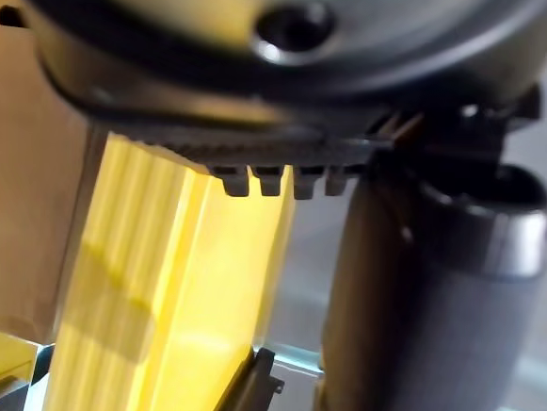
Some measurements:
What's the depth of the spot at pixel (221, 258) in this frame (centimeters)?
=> 19.2 centimeters
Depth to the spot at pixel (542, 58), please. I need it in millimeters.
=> 51 millimeters
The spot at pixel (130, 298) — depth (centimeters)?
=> 13.4 centimeters
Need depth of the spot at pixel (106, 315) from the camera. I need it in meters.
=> 0.135 meters
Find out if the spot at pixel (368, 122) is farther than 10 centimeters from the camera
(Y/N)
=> N
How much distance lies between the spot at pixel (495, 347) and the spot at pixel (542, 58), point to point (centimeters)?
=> 5.3 centimeters
